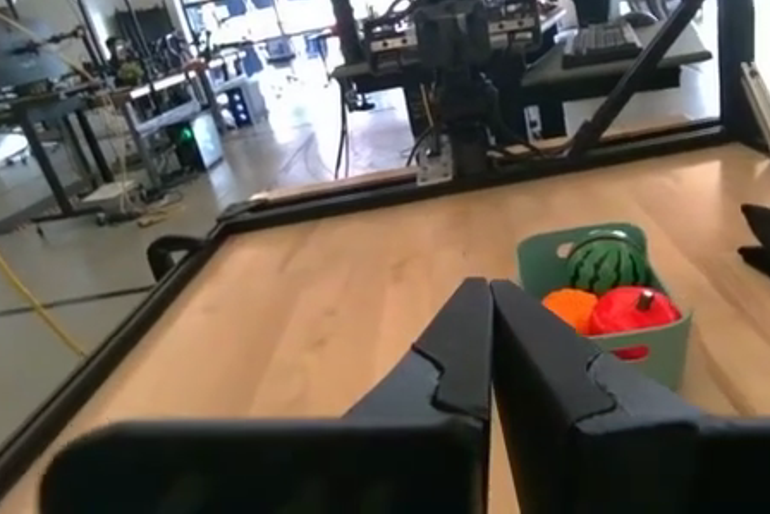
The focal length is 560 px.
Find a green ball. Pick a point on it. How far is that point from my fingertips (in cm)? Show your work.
Where the fingertips would meet: at (494, 310), depth ≈ 11.0 cm
Green ball: at (607, 265), depth ≈ 41.0 cm
Forward = object depth − fingertip depth = 41.0 − 11.0 = 30.0 cm
Right of the fingertips ≈ 11.1 cm
Down from the fingertips ≈ 2.0 cm
Distance = √(forward² + right² + down²) = √(30.0² + 11.1² + 2.0²) = 32.1 cm
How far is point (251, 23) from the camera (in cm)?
445.2
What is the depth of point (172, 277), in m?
0.637
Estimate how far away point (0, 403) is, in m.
1.884
